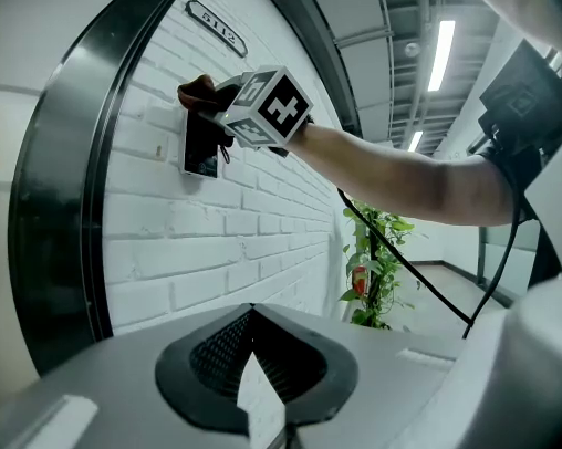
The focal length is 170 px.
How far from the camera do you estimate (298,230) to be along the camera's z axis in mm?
710

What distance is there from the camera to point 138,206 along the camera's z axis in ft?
0.626

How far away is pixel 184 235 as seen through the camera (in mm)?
259

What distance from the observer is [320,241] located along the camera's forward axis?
1013 millimetres

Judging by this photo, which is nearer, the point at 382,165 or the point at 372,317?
the point at 382,165

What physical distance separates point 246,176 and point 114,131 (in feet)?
1.007

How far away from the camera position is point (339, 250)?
5.135 feet

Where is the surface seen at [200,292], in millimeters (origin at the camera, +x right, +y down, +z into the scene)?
(-150, 132, 282)

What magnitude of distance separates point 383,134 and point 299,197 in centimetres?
372.9

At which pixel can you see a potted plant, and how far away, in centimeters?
(375, 264), 111.4 centimeters

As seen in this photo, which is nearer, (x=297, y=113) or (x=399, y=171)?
(x=297, y=113)

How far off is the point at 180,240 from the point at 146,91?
27.6 centimetres

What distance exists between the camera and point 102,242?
139 millimetres

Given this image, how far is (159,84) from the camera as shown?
20.2cm

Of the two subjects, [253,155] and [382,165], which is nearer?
[382,165]

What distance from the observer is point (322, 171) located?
0.256m

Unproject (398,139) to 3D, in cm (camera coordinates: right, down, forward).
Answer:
(292.4, -202.2, 350.9)

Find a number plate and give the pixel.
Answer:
(217,27)

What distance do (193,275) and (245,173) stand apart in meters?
0.281
